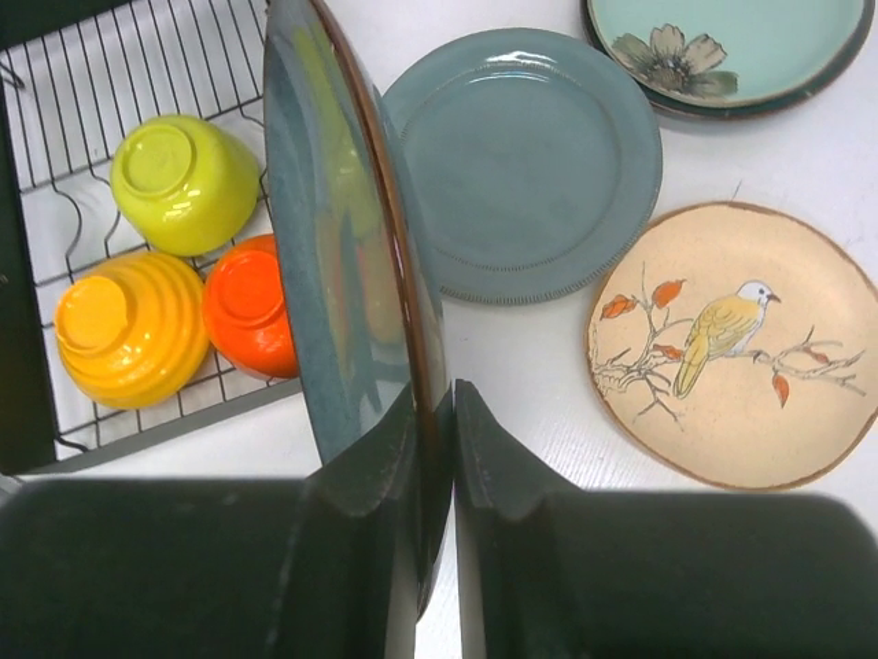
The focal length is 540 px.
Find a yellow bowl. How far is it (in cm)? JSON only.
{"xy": [184, 179], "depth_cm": 38.4}
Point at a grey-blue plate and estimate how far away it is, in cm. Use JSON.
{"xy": [531, 144], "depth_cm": 40.8}
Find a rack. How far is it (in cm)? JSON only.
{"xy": [84, 83], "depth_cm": 48.5}
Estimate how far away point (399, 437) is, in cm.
10.4
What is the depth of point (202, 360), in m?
0.41
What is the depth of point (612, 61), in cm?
39.8
